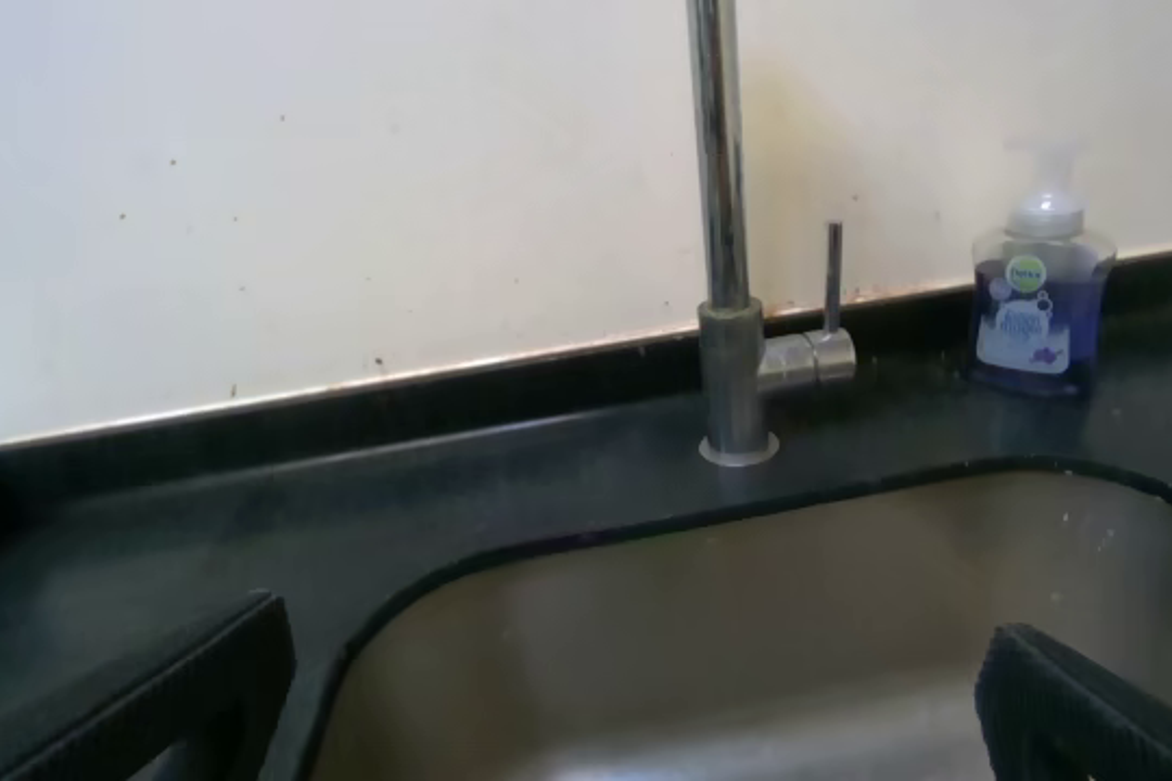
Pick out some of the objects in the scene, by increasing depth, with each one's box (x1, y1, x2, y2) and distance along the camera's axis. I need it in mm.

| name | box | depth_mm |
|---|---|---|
| silver faucet | [688, 0, 855, 466] | 419 |
| purple soap bottle | [968, 143, 1116, 397] | 456 |

